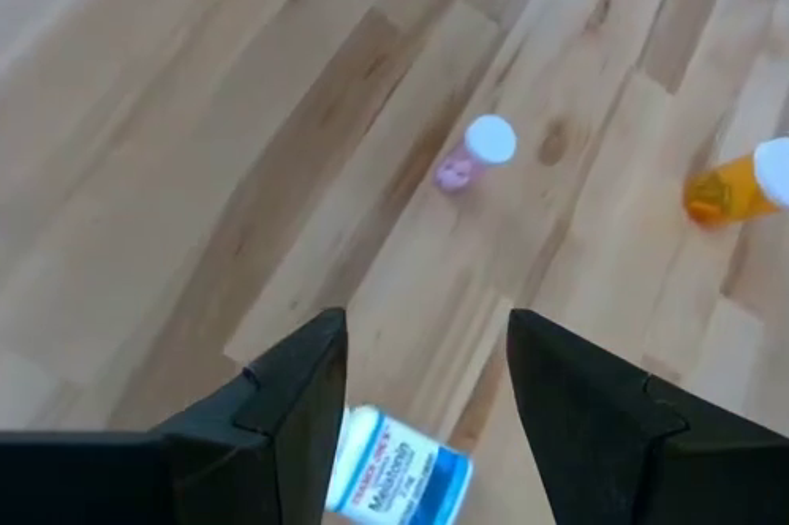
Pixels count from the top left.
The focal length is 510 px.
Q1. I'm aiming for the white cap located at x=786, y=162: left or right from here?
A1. right

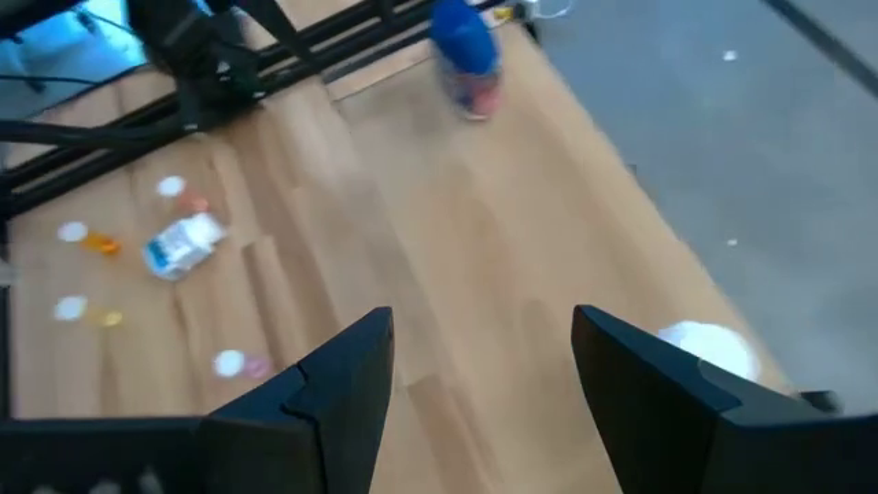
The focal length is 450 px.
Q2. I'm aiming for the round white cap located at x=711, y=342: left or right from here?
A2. right

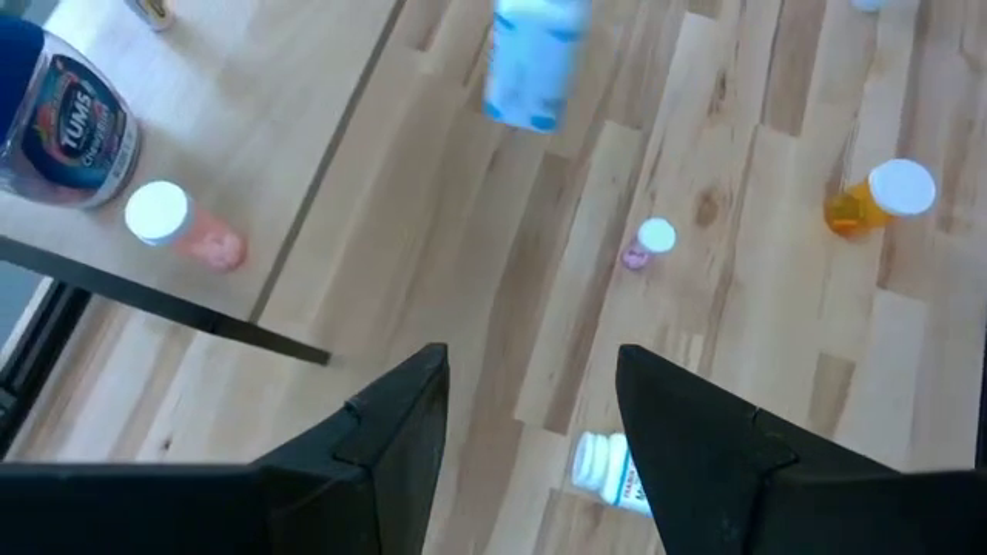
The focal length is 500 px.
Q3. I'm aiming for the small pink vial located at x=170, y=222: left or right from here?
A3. left

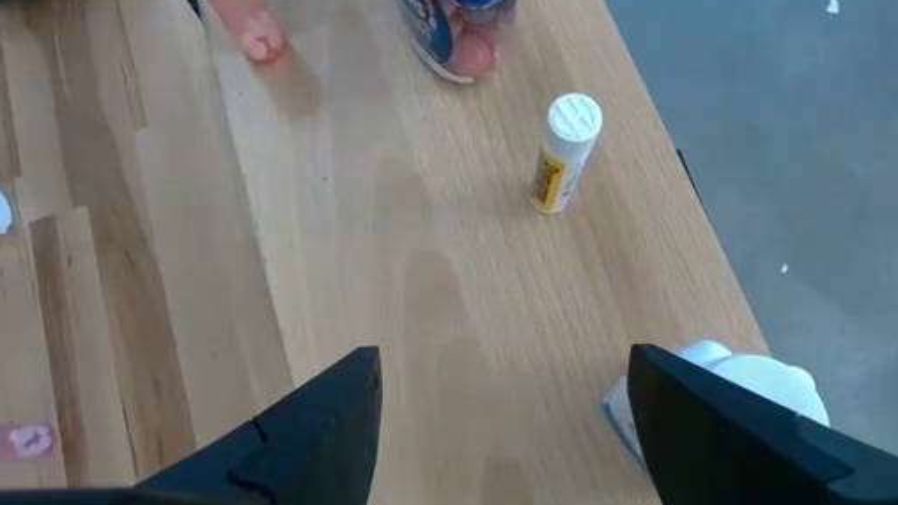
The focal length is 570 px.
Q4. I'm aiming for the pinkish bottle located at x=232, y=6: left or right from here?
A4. left

